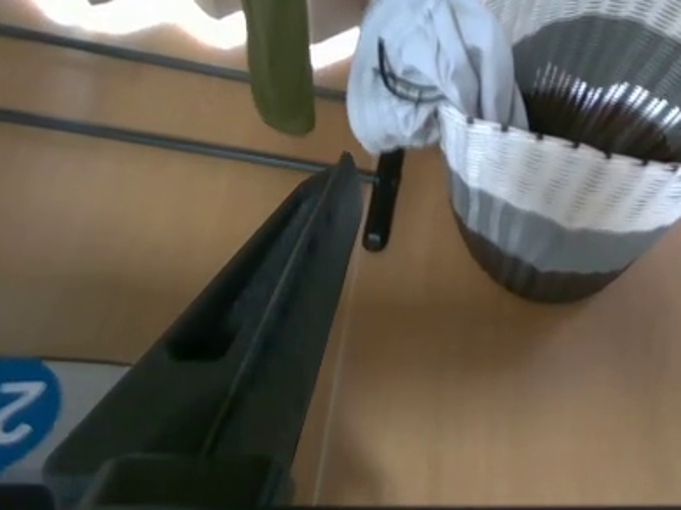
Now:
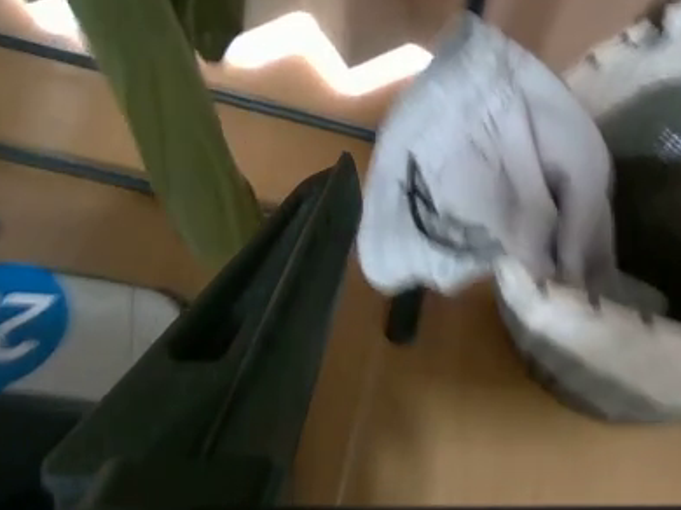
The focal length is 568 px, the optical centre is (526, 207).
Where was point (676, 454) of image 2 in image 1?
[608, 331]
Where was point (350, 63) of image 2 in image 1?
[318, 40]
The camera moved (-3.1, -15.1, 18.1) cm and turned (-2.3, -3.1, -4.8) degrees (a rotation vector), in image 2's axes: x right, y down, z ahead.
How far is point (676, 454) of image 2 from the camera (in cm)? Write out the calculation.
Same point in image 1: (608, 331)
Lens distortion: small
Without the rotation = (608, 331) rotated by (2.3, 3.1, 4.8) degrees = (629, 316)
Parallax in y = 316 − 454 = -138 px
Pixels from centre = 316 − 207 = 109 px
Depth = (focal length × move down − pixels from centre × move ahead) / parallax = (568 × (-15.1) − 109 × 18.1) / (-138) = (-8576.8 − 1972.9) / (-138) = -10549.7 / (-138) = 76.4 cm
